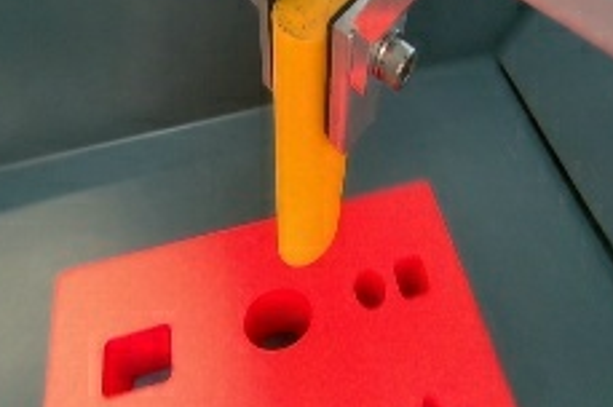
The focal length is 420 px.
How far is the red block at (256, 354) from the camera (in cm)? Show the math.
Physical size ≈ 22.9 cm
Endpoints: (52, 354), (493, 354)
Size in the image = 493 - 52 = 441 px
Depth = focal length × physical size / size in the image = 420 × 22.9 / 441 = 21.8 cm
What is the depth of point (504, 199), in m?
0.32
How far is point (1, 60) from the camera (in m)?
0.29
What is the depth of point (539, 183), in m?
0.33
